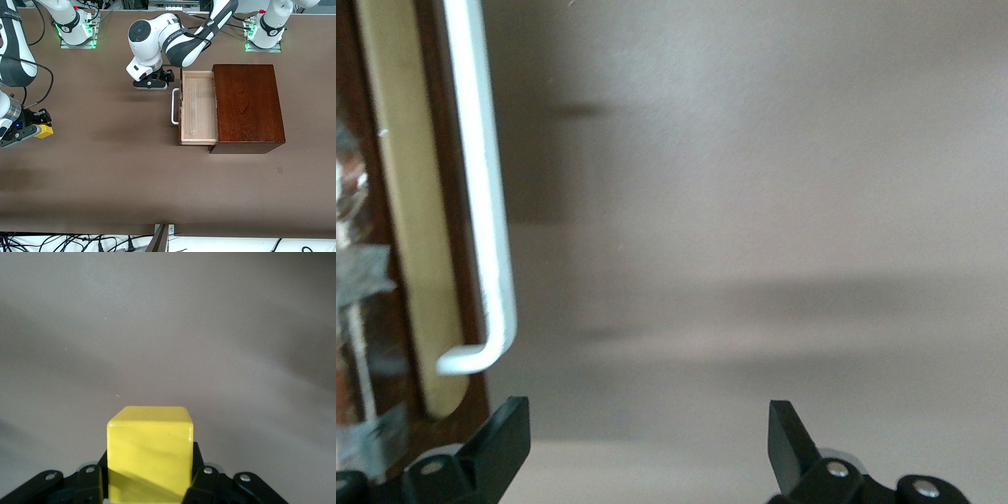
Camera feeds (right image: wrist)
<question>L/R offset to the handle at (483, 200) from the tips, in meters? Round it. Tell me briefly.</question>
<answer>Looks like 0.07 m left.</answer>
<question>How far is the handle at (483, 200) from the tool's pointing line, up or down, in the wrist camera image, in meters? Round it. Tell me briefly.</question>
<answer>0.08 m up in the tool frame.</answer>
